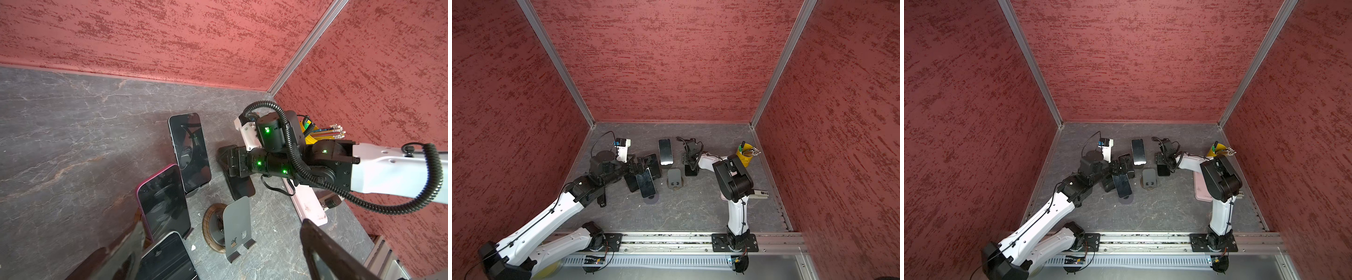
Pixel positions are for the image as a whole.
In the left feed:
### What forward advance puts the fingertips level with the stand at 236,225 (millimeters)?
141 millimeters

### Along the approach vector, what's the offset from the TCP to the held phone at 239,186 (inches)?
10.6 inches

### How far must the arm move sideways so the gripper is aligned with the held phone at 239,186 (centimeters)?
5.2 centimeters right

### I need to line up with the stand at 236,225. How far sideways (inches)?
1.2 inches right

